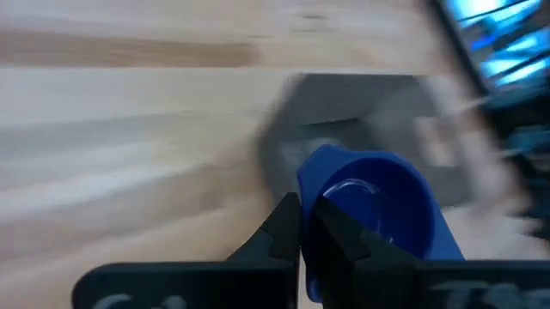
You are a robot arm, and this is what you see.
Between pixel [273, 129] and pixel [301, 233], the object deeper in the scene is pixel [273, 129].
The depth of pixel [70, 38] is 19.8 cm.
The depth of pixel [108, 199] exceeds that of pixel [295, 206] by 8.5 cm.
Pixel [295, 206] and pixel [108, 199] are 14.2 cm apart.
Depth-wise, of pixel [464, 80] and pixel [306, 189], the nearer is pixel [306, 189].
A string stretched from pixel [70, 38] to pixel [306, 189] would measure 21.0 cm.
